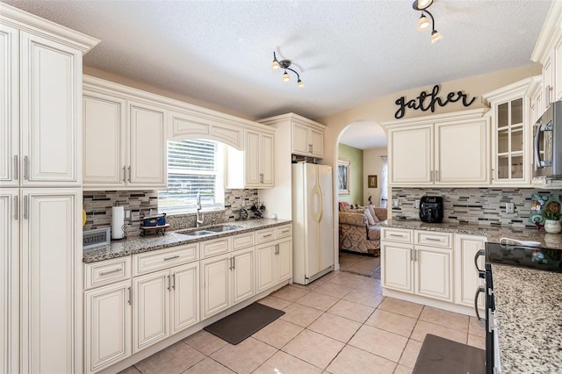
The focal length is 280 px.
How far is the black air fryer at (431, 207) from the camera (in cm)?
347.9
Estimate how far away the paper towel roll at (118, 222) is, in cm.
248.0
